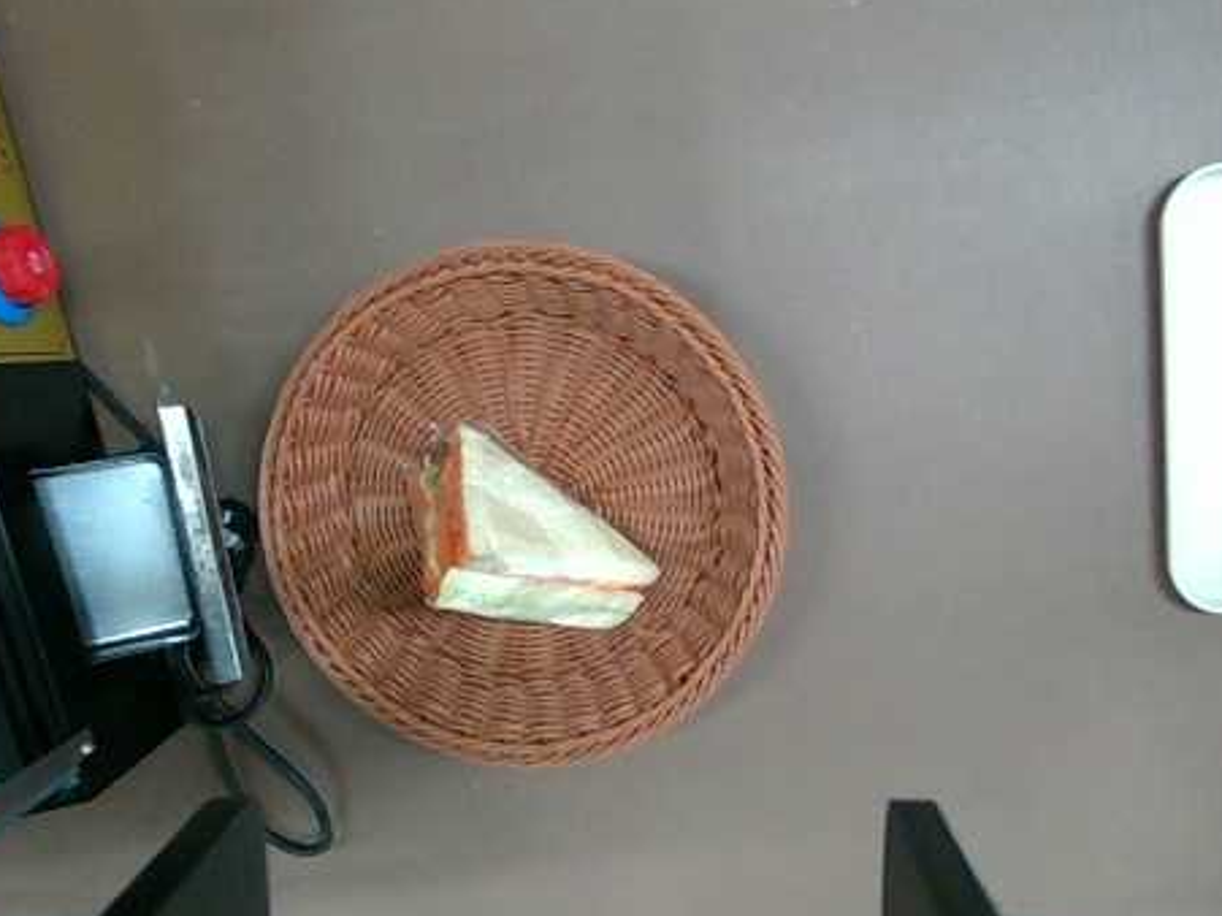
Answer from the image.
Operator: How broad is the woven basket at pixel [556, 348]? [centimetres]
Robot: 28.9 cm
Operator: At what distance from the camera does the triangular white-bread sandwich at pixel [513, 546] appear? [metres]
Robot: 0.527 m
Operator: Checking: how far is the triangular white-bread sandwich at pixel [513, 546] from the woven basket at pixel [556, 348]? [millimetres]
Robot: 134 mm
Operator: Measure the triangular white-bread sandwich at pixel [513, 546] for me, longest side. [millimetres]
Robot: 137 mm
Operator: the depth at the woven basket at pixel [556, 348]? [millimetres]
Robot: 605 mm
